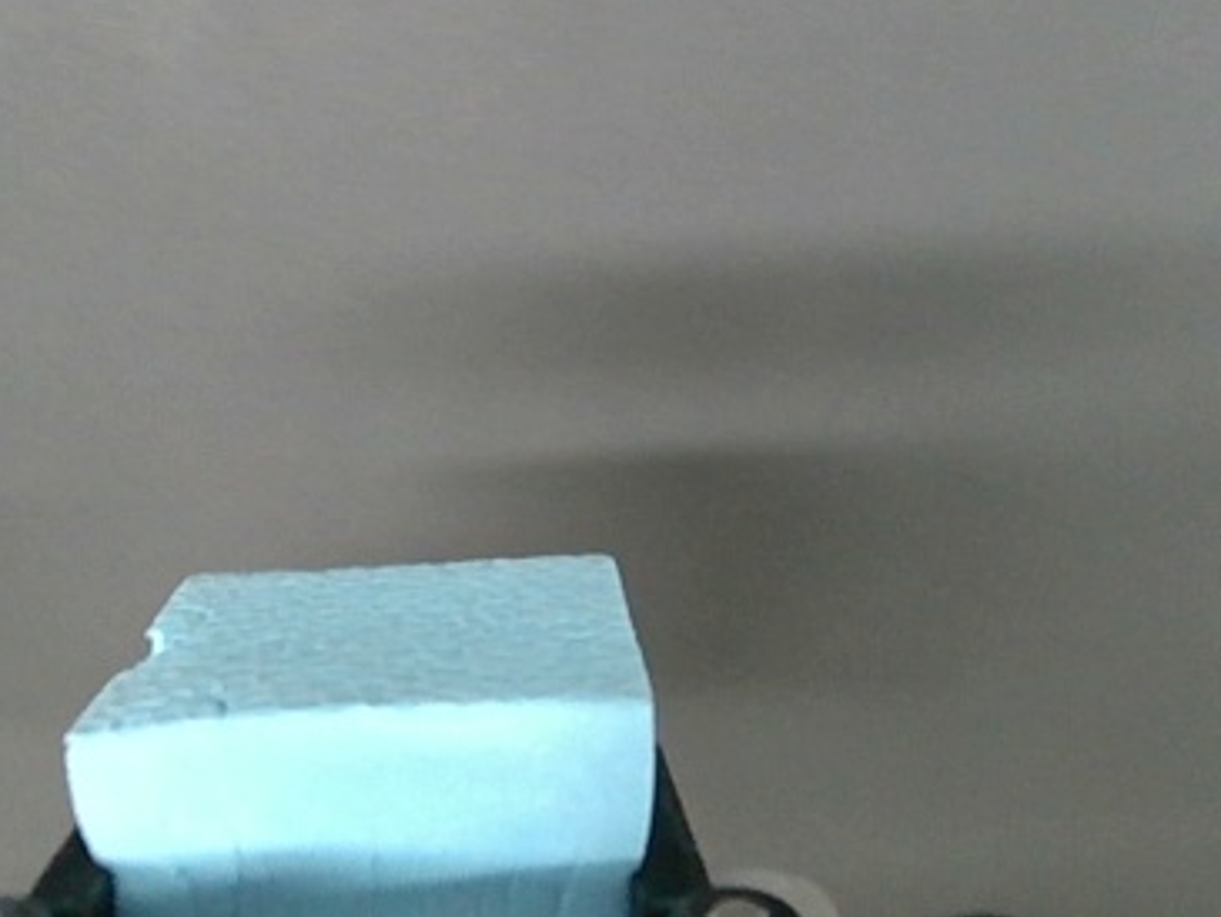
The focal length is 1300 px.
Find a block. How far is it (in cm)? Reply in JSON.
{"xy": [359, 791], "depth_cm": 12.2}
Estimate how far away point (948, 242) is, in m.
0.336
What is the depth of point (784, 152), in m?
0.331
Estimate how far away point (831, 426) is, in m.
0.348
